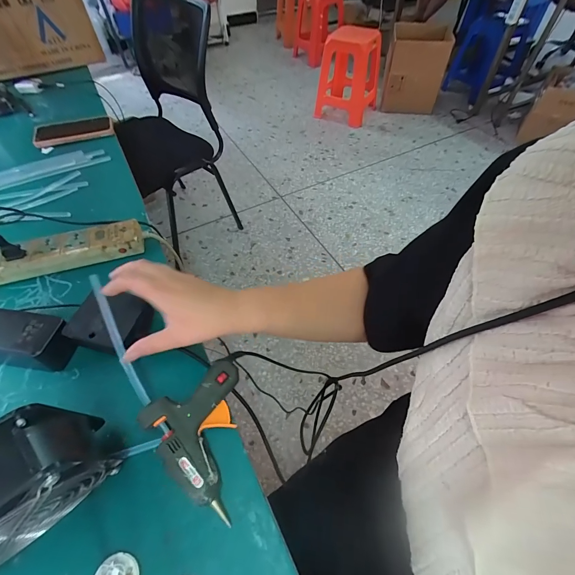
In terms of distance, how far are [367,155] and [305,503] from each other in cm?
188.2

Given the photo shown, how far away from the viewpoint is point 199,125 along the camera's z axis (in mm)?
1964

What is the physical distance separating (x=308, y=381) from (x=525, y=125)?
183.7 centimetres

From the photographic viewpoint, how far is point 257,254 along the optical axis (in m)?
1.447

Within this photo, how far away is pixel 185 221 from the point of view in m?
1.575

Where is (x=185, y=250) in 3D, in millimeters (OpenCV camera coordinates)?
(-470, -169, 1432)

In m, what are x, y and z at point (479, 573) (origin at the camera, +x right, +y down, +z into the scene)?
(0.113, 0.169, 0.182)

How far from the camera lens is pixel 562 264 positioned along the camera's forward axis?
167 mm

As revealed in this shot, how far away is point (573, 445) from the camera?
153 mm

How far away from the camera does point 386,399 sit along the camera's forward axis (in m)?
1.069

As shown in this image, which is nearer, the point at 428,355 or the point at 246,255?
the point at 428,355

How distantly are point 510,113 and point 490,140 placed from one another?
10.63 inches

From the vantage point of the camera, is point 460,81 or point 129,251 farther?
point 460,81

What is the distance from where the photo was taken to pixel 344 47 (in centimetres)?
172.4

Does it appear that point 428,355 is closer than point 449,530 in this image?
No

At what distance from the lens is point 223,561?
11.16 inches

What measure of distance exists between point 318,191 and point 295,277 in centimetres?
61.8

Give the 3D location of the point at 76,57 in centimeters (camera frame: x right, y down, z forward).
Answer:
(-56.5, -61.7, 83.1)

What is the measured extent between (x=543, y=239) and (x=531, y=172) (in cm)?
4.1

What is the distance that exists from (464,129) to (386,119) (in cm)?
49.6

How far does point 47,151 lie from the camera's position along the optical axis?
25.36 inches

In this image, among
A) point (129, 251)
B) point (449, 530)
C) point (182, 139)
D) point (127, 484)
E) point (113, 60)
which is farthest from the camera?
point (113, 60)

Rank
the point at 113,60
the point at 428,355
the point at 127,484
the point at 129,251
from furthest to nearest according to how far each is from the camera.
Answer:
the point at 113,60 > the point at 129,251 > the point at 127,484 > the point at 428,355
